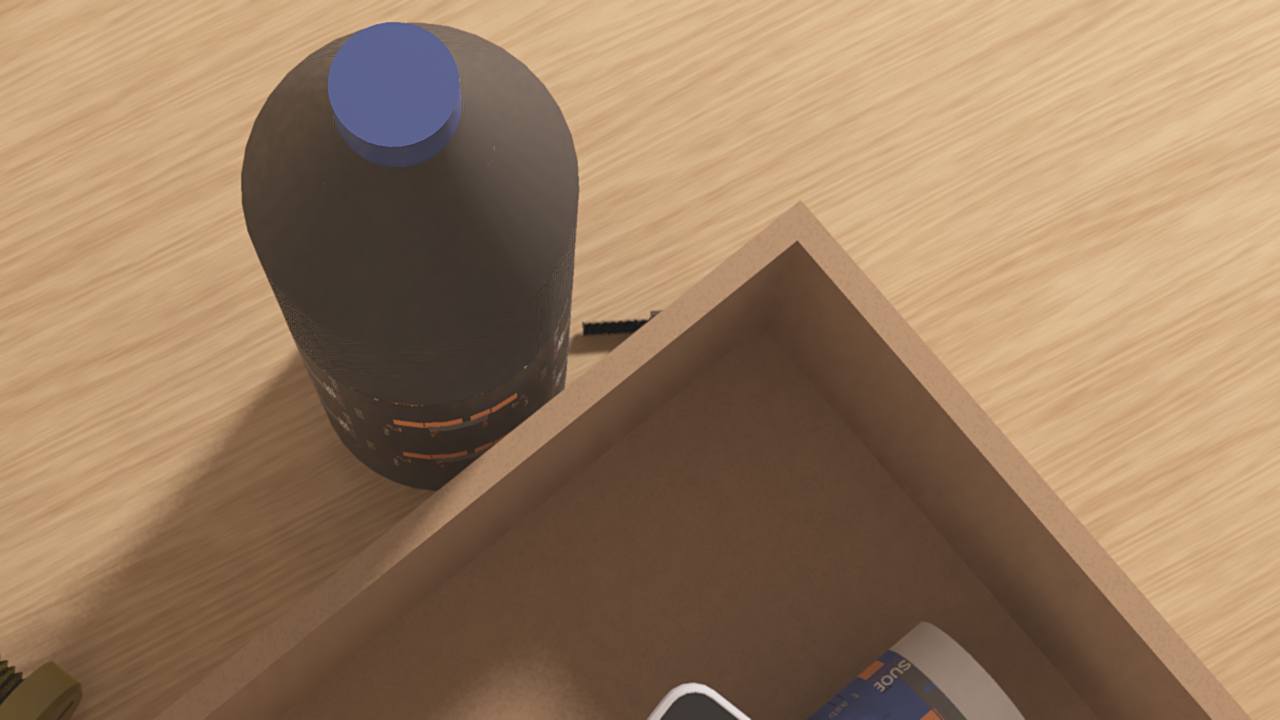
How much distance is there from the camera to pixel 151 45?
87.1 cm

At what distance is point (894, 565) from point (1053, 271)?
12.4 cm

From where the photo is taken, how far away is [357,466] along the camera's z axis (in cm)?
84.1

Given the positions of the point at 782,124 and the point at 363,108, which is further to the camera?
the point at 782,124

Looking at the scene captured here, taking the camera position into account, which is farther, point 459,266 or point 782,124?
point 782,124

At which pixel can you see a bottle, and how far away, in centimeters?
[418,240], 58.4 centimeters

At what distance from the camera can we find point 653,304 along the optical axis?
858mm

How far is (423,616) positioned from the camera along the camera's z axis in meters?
0.828

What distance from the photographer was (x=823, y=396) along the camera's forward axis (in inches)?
33.44

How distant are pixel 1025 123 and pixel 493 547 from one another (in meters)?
0.250

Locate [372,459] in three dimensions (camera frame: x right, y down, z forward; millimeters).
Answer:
(-91, 34, 812)

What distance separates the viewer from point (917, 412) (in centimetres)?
75.9

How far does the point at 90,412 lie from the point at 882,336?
0.289 metres

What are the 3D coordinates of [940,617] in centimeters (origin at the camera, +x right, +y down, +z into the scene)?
(10.5, 9.0, 83.6)

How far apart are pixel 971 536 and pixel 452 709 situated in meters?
0.187

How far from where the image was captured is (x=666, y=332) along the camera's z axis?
733 millimetres

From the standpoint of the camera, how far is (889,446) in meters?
0.819

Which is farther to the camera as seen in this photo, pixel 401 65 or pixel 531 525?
pixel 531 525
